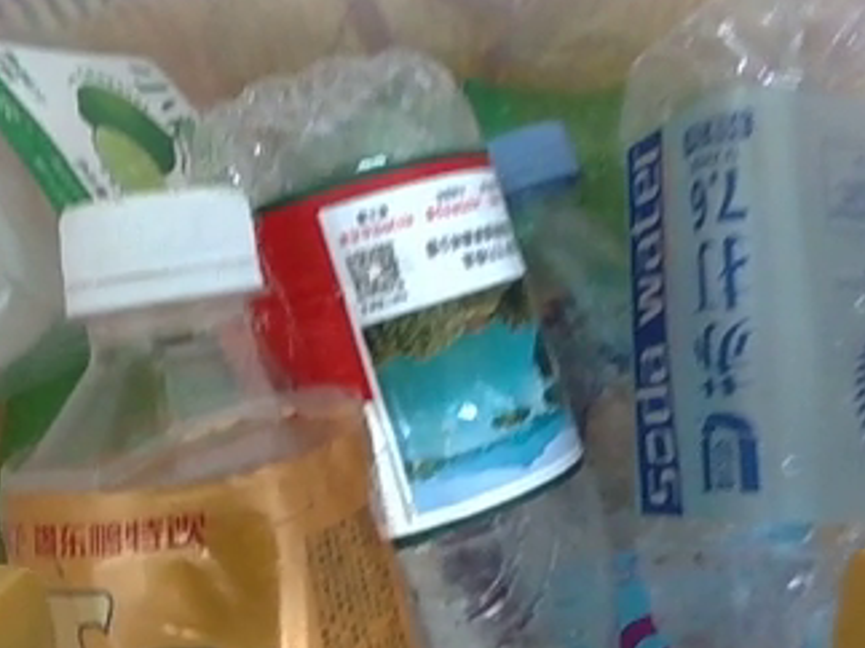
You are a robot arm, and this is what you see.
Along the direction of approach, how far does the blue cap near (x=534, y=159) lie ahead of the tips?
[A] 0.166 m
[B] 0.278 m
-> A
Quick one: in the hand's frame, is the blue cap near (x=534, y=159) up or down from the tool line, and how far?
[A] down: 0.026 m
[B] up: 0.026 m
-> A
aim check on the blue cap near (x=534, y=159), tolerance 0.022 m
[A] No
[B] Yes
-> A
